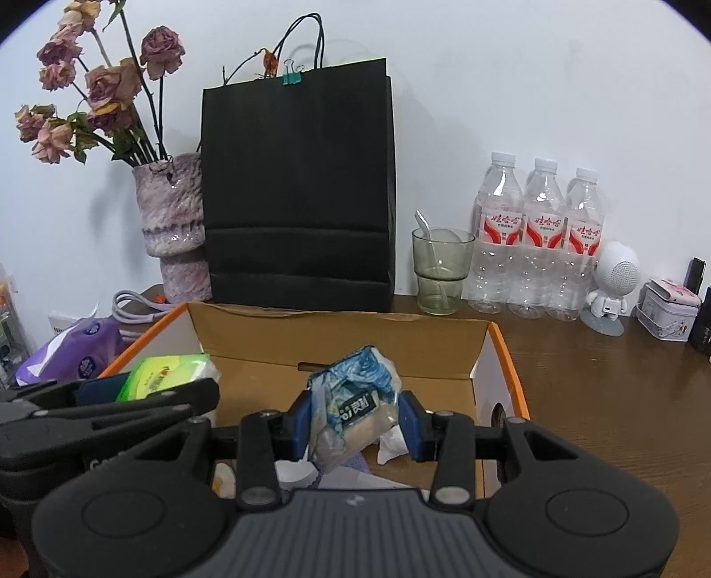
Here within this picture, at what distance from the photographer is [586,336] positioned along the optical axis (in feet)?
1.30

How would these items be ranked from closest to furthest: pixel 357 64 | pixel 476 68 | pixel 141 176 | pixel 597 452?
pixel 597 452 < pixel 357 64 < pixel 476 68 < pixel 141 176

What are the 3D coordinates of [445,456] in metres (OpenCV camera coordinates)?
(0.021, 0.032, 0.072)

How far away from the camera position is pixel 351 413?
134 millimetres

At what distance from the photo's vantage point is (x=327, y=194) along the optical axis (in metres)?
0.37

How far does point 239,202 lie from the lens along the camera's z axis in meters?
0.39

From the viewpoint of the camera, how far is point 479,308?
467 millimetres

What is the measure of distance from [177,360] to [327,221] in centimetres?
25.3

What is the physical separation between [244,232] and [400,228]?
8.89 inches

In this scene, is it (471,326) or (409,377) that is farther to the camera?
(409,377)

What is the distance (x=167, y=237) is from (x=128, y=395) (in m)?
0.34

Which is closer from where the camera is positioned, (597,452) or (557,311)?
(597,452)

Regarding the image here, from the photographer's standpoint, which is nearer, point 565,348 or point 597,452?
point 597,452

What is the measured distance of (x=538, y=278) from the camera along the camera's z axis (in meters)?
0.42

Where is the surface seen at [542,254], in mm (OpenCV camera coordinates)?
(253, -90, 396)

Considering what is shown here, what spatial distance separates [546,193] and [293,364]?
1.286ft

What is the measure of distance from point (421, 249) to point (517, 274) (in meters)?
0.14

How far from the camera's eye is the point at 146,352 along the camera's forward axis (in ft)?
0.92

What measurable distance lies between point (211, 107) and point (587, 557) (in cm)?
49.5

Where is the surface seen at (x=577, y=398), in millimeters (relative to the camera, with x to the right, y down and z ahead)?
(239, 84, 296)

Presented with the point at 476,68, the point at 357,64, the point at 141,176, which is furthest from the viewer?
the point at 141,176

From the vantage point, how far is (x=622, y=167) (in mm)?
344

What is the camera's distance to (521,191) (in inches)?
15.08
